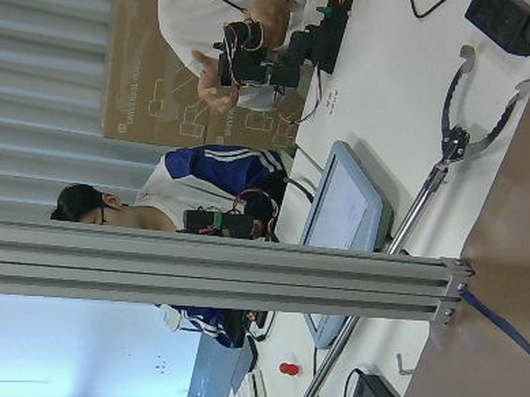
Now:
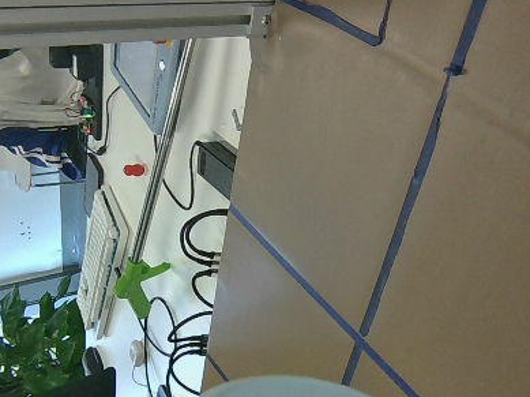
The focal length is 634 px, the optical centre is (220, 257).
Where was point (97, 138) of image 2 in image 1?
[259, 326]
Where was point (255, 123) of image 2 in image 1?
[422, 392]
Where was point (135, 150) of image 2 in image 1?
[293, 350]
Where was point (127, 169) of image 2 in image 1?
[283, 367]
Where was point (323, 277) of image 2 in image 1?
out of view
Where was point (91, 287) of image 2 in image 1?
out of view
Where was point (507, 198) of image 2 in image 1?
out of view
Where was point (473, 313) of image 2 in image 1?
out of view
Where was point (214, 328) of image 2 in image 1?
out of view
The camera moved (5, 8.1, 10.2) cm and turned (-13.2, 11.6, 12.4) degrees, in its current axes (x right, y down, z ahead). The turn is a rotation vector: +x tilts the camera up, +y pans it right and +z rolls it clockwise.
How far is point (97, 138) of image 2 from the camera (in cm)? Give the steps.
Same point in image 1: (259, 326)
Lens distortion: small
With the camera's turn undone = (259, 326) rotated by (13.2, -11.6, -12.4) degrees = (128, 184)
Shift in y = 184 − 138 = 46 px
Pixels from centre = 184 − 257 = -73 px
Depth = (focal length × move down − pixels from centre × move ahead) ÷ shift = (634 × 8.1 − (-73) × 10.2) ÷ 46 = (5135.4 − (-744.6)) ÷ 46 = 5880 ÷ 46 = 127.8 cm
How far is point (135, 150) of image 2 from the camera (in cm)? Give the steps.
Same point in image 1: (293, 350)
Lens distortion: small
With the camera's turn undone = (293, 350) rotated by (13.2, -11.6, -12.4) degrees = (167, 200)
Shift in y = 200 − 150 = 50 px
Pixels from centre = 200 − 257 = -57 px
Depth = (focal length × move down − pixels from centre × move ahead) ÷ shift = (634 × 8.1 − (-57) × 10.2) ÷ 50 = (5135.4 − (-581.4)) ÷ 50 = 5716.8 ÷ 50 = 114.3 cm
